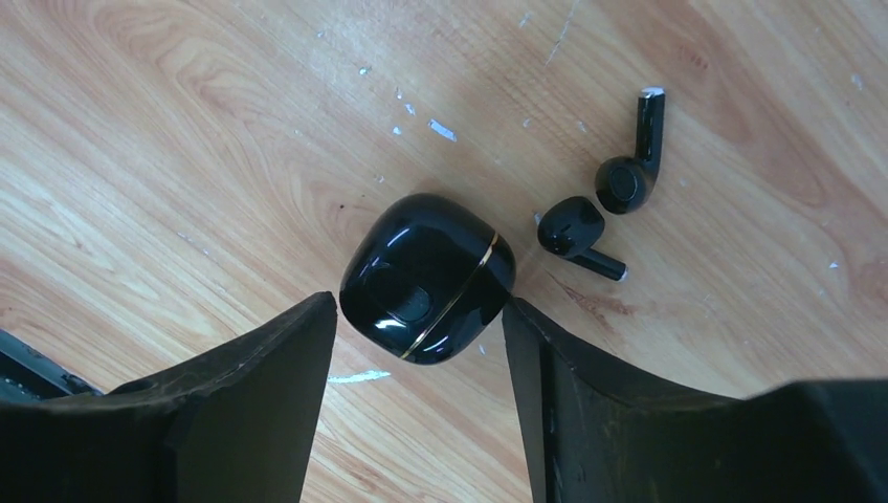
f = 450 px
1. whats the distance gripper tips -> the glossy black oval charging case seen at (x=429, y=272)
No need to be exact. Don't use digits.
one inch
